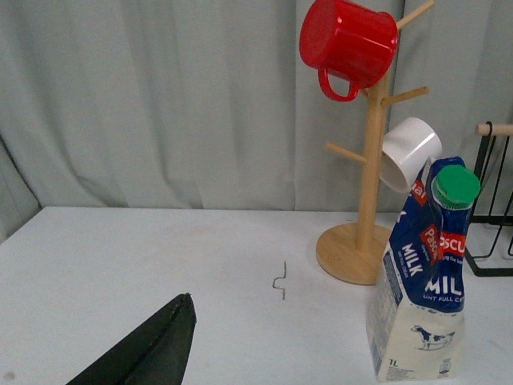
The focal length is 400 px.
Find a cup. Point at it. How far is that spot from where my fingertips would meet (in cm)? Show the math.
Where the fingertips would meet: at (348, 298), depth ~ 10.2 cm
Cup: at (348, 40), depth ~ 34.9 cm
Forward = object depth - fingertip depth = 34.9 - 10.2 = 24.7 cm
Right of the fingertips ~ 2.2 cm
Down from the fingertips ~ -17.4 cm
Total distance = sqrt(forward**2 + right**2 + down**2) = sqrt(24.7**2 + 2.2**2 + (-17.4)**2) = 30.3 cm
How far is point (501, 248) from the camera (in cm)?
55.3
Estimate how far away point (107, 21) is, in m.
0.456
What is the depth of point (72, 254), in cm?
53.6
